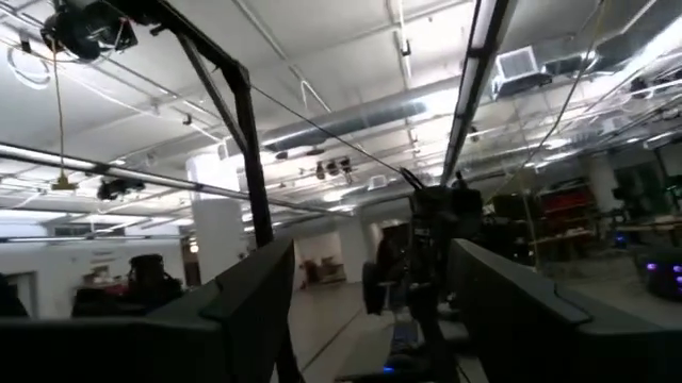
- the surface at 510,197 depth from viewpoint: 531.6 centimeters
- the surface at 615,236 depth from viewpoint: 477.3 centimeters
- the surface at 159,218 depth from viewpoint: 539.6 centimeters
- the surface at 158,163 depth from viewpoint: 429.3 centimeters
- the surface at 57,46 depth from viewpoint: 228.9 centimeters
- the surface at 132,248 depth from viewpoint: 521.3 centimeters
